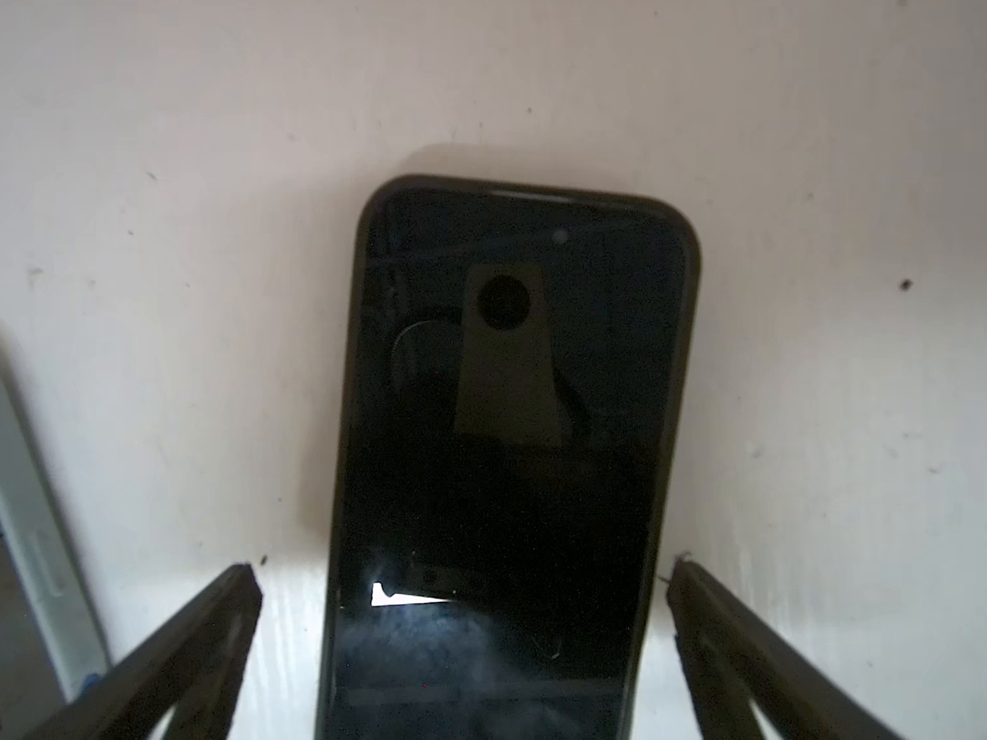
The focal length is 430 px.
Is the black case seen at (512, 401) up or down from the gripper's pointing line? up
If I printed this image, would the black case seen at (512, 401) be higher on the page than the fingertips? yes
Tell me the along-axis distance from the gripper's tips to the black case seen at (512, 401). about 0.9 in
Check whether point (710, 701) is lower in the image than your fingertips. yes
